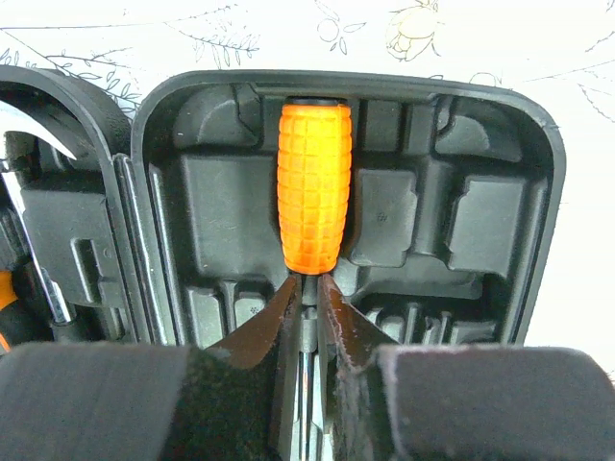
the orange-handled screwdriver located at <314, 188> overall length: 6 centimeters
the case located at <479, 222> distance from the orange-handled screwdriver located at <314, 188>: 6 centimeters
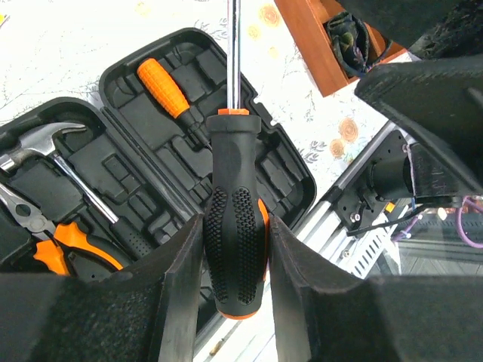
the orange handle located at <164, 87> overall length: 6 centimeters
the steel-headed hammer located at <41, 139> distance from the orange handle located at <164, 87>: 12 centimeters
